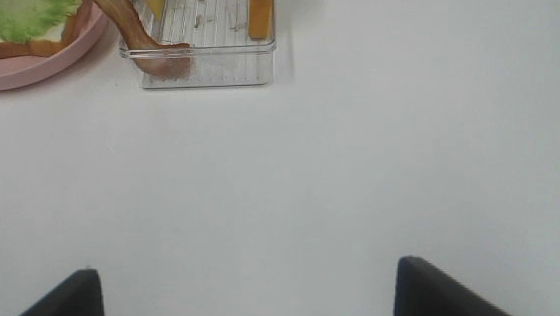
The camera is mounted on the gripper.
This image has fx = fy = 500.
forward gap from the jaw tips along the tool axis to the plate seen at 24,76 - 13.4 inches
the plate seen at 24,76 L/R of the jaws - Left
